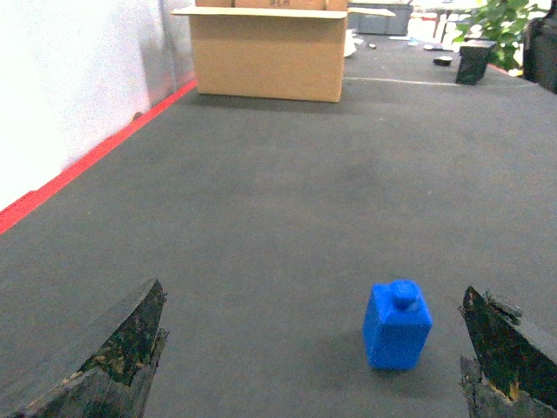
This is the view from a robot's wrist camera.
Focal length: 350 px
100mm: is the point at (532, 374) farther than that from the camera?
no

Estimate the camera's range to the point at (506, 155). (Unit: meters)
About 0.794m.

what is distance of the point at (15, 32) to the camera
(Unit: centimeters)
The point at (15, 32) sits about 57.9cm away.

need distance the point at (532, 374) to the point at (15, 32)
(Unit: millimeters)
Close to 786mm.

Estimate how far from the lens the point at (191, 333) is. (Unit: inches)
The camera is 14.7in from the point at (191, 333).

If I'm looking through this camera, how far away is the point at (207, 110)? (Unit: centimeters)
Its depth is about 101.9cm.

